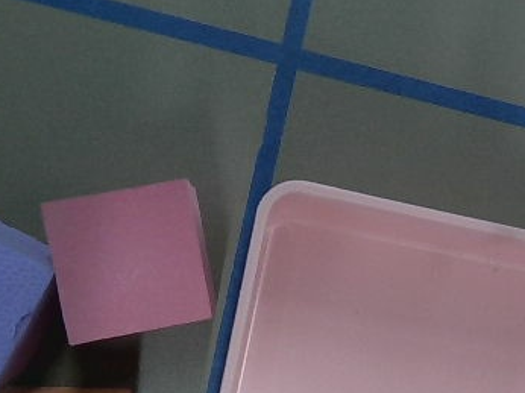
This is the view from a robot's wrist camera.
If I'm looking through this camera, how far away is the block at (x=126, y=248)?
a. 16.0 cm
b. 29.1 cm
b. 29.1 cm
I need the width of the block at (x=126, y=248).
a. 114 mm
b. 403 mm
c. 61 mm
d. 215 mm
c. 61 mm
